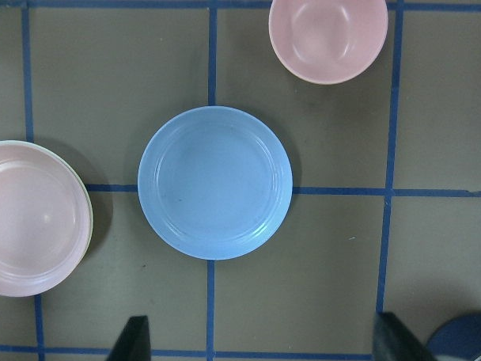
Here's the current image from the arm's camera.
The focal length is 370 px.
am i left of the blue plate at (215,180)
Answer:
No
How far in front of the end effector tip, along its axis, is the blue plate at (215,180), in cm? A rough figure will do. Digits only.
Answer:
34
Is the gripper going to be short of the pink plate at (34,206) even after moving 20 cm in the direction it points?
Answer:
Yes
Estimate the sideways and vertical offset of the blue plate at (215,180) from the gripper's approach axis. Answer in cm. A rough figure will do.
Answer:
left 3, up 3
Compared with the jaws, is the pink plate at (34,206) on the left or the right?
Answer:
left
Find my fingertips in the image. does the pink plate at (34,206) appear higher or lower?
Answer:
Higher
